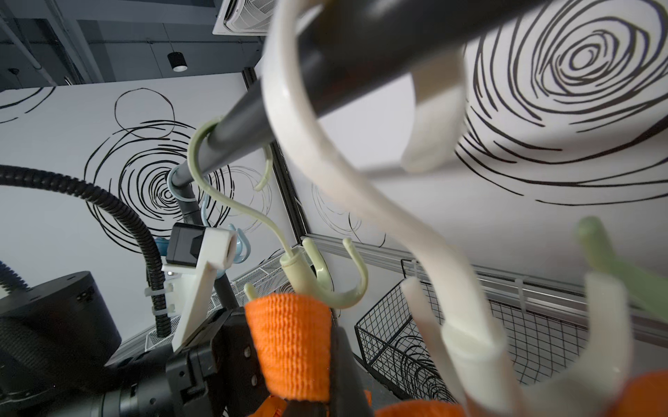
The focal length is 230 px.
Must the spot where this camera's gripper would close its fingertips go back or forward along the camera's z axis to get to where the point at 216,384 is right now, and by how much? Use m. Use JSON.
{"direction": "forward", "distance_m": 0.063}

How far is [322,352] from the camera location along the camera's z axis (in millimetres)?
73

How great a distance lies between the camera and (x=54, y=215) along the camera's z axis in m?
0.489

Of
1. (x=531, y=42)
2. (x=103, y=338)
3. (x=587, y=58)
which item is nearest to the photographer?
(x=103, y=338)

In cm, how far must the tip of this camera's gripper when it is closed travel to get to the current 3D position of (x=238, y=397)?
11.8

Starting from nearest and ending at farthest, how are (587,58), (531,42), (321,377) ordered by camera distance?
1. (321,377)
2. (587,58)
3. (531,42)

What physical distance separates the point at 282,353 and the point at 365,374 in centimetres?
82.9

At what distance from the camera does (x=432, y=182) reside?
1.308ft

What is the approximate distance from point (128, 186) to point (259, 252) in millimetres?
368

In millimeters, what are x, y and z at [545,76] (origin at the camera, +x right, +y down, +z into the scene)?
(236, -132, 252)

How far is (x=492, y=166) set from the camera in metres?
0.322

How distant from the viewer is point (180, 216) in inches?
24.35

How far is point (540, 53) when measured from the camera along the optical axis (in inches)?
9.78

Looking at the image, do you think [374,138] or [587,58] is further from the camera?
[374,138]

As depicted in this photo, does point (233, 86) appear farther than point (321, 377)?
Yes

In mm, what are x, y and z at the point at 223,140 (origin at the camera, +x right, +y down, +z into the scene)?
(-46, -28, 104)

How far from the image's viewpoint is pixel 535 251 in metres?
0.319

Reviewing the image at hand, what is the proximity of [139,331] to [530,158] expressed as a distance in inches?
32.99

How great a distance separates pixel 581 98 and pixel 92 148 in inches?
32.91

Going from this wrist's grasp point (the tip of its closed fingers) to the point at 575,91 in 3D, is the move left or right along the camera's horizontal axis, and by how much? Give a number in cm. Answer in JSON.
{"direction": "right", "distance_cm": 25.5}

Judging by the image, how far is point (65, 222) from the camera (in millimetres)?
499

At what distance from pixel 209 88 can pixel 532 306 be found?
825 millimetres

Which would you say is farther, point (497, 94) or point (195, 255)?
point (497, 94)

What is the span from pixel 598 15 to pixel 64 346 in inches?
19.24

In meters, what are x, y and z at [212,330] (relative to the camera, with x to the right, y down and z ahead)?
(-0.087, 0.087, 0.177)

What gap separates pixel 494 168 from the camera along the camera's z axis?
1.050 feet

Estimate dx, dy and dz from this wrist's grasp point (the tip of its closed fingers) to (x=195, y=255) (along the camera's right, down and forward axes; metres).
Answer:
(-0.105, -0.015, 0.090)
